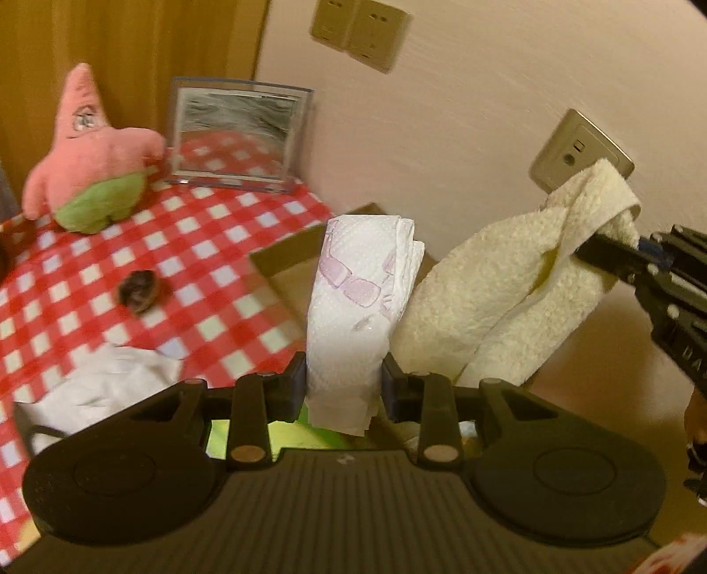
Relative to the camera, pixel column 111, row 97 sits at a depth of 370 mm.
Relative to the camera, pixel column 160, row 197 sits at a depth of 459 mm.
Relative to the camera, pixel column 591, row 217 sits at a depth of 120 mm.
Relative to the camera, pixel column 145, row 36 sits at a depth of 331 mm.
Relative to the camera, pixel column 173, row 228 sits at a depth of 433 mm.
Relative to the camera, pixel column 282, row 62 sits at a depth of 483 mm.
